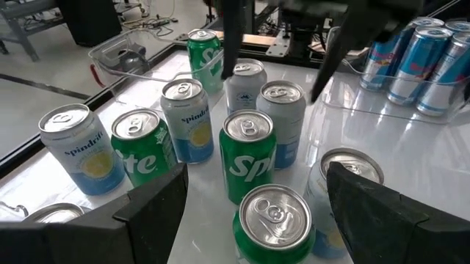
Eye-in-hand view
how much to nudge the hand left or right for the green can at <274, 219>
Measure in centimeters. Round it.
2cm to the right
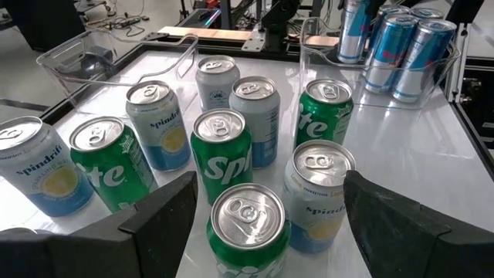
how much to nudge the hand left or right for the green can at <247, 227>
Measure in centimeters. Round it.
1cm to the left
